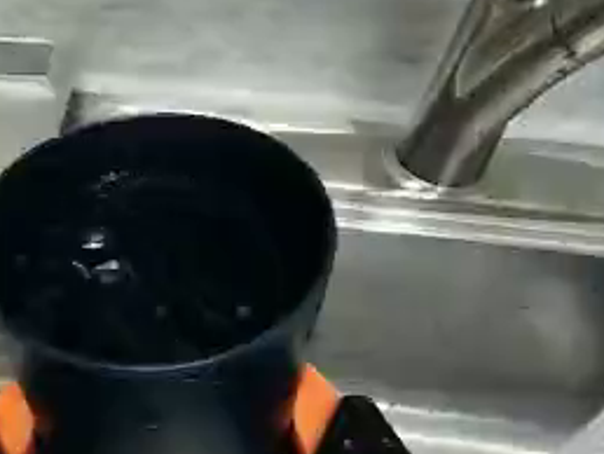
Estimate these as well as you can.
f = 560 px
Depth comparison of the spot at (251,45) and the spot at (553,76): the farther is the spot at (251,45).
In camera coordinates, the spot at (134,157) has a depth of 12.8 cm.
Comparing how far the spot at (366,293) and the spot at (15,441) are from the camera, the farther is the spot at (366,293).
